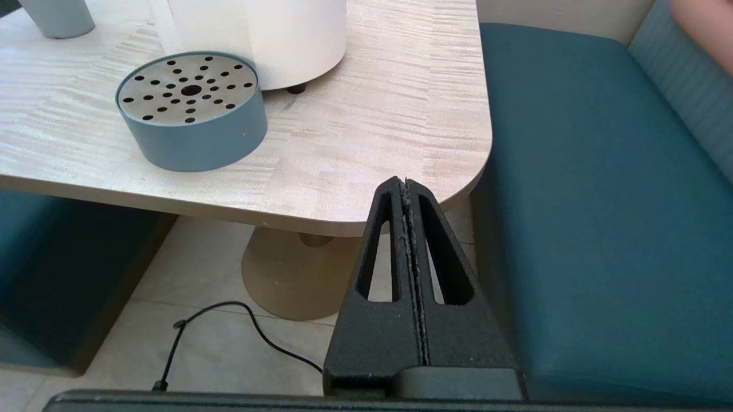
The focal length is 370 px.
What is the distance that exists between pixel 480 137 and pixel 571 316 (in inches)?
15.18

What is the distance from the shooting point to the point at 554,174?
0.792 metres

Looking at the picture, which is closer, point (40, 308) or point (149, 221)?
point (40, 308)

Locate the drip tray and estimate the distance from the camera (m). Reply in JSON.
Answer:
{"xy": [192, 111], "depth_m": 0.309}

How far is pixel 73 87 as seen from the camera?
1.361 ft

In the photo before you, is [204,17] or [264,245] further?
[264,245]

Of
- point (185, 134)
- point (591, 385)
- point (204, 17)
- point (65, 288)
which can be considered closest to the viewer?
point (185, 134)

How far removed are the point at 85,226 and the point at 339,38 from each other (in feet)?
2.338

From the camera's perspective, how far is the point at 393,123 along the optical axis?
383 mm

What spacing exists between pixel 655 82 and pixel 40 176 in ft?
4.776

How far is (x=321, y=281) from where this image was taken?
103.3cm

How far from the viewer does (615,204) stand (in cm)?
74.2

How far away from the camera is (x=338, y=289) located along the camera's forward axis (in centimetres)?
102.7

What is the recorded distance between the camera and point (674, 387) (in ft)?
1.753

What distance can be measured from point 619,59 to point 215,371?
145.2 centimetres

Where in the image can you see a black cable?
[259, 329]

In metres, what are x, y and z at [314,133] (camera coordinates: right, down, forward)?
(-0.053, -0.075, 0.367)

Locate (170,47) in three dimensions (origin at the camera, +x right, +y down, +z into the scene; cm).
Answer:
(-20.0, -16.3, 37.3)

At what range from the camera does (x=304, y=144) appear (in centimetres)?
35.5
